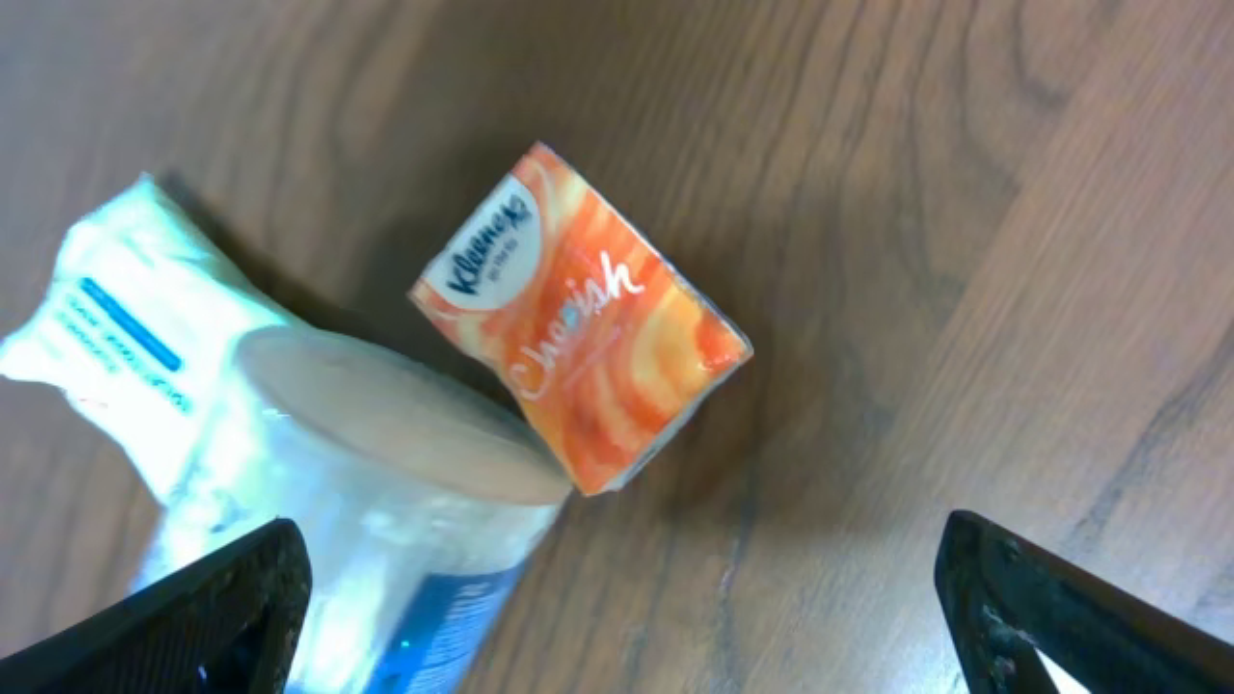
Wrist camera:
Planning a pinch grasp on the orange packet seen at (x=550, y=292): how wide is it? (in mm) 49 mm
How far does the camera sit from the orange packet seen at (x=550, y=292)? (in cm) 14.9 cm
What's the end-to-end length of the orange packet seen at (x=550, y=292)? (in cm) 7.3 cm
